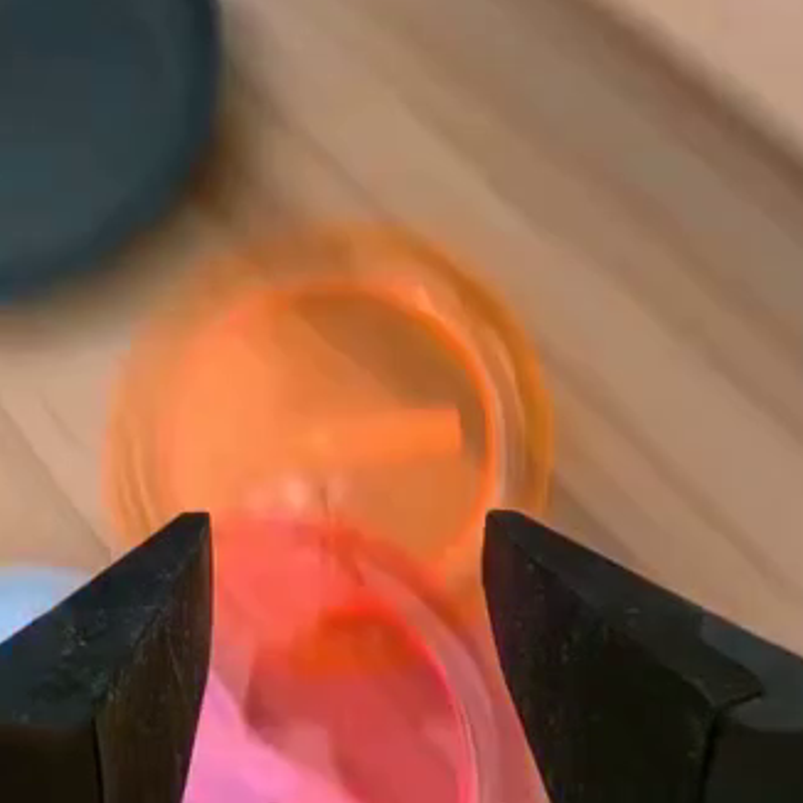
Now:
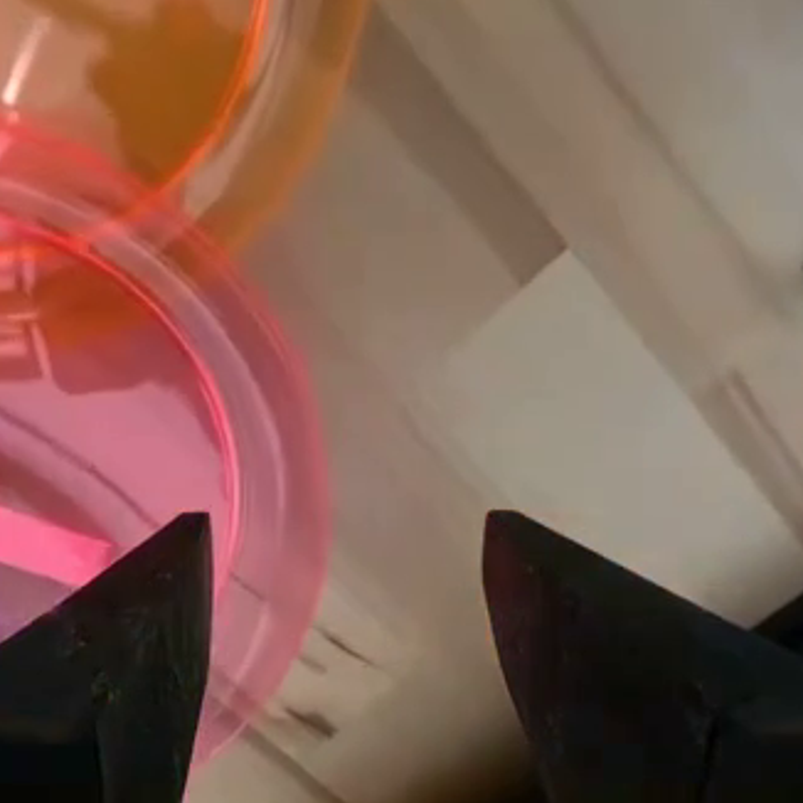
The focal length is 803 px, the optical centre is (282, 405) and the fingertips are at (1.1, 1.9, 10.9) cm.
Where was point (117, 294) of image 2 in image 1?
[399, 635]
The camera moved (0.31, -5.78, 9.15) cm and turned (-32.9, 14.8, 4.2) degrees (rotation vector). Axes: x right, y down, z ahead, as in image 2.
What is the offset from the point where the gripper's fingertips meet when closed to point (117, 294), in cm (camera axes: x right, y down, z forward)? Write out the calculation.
In image 1: (399, 635)
Lens distortion: small
With the camera's turn undone = (399, 635) rotated by (32.9, -14.8, -4.2) degrees = (184, 157)
Parallax in y = 157 - 294 = -137 px
Pixels from centre = 157 - 405 = -248 px
Depth = (focal length × move down - pixels from centre × move ahead) / parallax = (803 × (-5.78) - (-248) × 9.15) / (-137) = (-4641.34 - (-2269.2)) / (-137) = -2372.14 / (-137) = 17.3 cm
Right of the camera = (x - centre x) × depth / focal length = (117 - 282) × 17.3 / 803 = -3.6 cm
Down from the camera = (y - centre y) × depth / focal length = (294 - 405) × 17.3 / 803 = -2.4 cm
From the fingertips = (right, down, depth) - fingertips = (-3.6, -2.4, 17.3) - (1.1, 1.9, 10.9) = (-4.7, -4.3, 6.4) cm
Between the fingers? no
